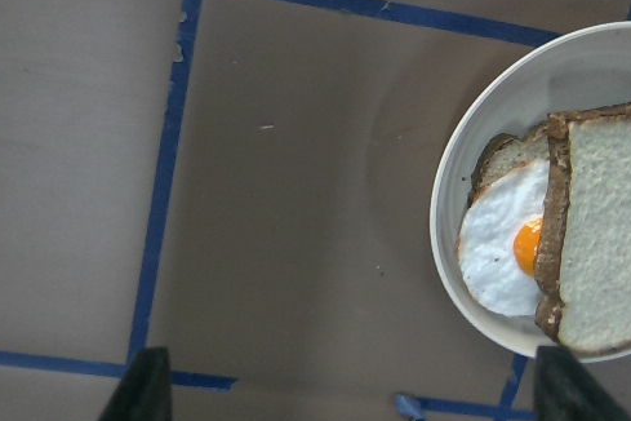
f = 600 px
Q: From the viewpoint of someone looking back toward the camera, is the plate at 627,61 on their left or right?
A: Left.
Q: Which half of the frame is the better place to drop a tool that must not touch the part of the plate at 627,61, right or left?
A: Left.
